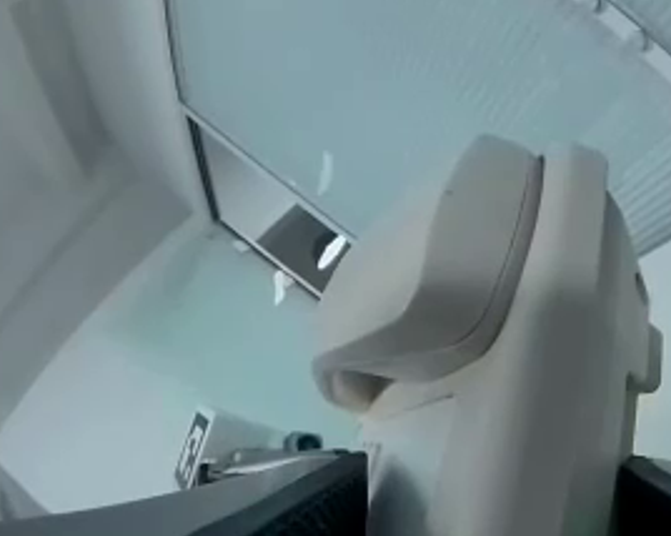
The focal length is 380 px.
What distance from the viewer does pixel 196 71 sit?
4.198 feet

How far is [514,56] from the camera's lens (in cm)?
55.8

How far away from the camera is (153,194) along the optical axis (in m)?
2.363

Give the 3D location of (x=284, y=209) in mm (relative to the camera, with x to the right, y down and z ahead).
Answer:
(-320, -357, 2419)

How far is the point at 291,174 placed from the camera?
1.320 m

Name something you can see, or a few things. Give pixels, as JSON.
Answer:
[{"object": "phone", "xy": [484, 507]}]

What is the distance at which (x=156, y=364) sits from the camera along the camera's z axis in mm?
1981

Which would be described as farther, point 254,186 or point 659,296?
point 254,186

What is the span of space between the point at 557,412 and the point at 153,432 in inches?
85.38

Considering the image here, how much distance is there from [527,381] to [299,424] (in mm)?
2015

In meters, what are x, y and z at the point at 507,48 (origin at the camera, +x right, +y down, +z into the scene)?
(0.273, -0.392, 0.559)

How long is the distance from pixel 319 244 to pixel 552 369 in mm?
2311

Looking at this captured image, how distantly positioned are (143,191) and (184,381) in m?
1.153

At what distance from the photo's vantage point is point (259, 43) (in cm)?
98.8

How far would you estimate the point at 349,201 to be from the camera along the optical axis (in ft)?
3.963

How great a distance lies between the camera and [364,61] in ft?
2.628

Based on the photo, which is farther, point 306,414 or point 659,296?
point 306,414

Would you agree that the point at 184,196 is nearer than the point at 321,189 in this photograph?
No
